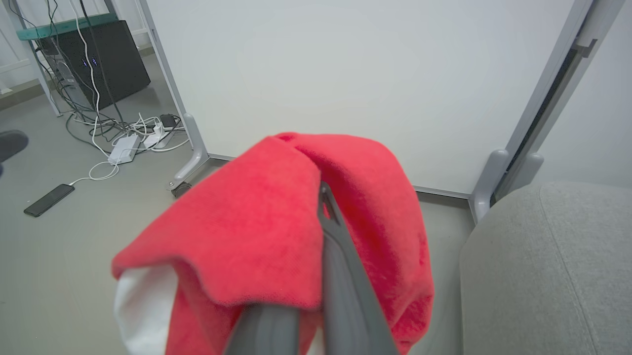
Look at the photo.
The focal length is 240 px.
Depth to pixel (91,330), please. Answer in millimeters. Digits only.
525
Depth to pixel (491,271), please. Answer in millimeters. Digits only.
353
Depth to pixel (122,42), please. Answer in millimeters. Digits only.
1546
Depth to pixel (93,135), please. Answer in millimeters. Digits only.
1227
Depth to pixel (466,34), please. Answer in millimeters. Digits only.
471
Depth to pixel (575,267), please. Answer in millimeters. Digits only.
247
